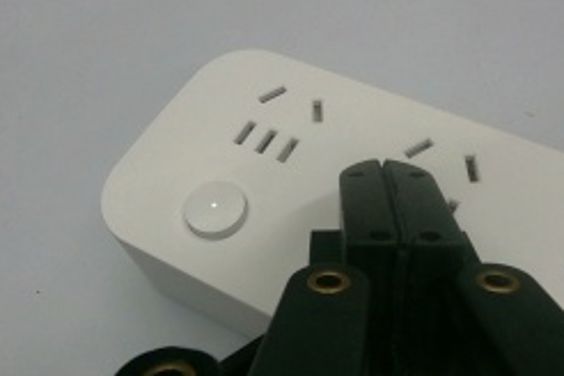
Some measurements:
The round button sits 119 mm from the camera.
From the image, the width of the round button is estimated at 15 mm.
